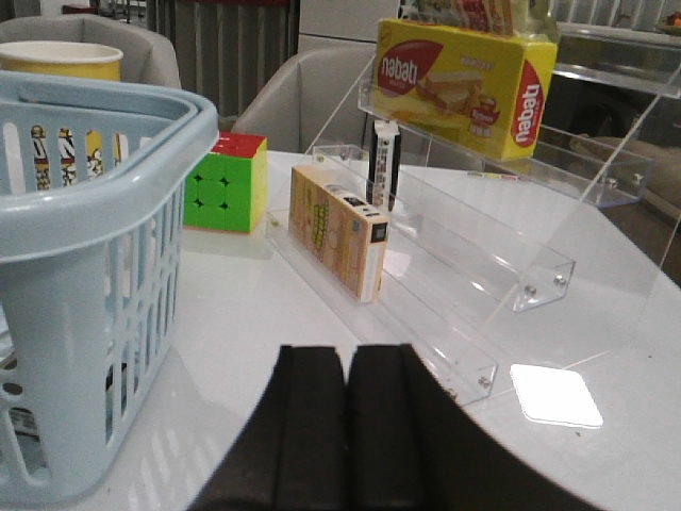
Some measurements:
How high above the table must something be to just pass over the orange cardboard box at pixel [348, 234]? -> 0.089 meters
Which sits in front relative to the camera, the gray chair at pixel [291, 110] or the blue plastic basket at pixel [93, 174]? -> the blue plastic basket
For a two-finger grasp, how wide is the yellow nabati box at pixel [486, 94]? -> 0.091 meters
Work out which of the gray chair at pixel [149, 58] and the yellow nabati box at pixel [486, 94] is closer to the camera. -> the yellow nabati box
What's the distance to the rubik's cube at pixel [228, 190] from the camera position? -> 0.573 meters
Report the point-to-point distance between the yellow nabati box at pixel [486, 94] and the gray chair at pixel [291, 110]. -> 0.657 meters
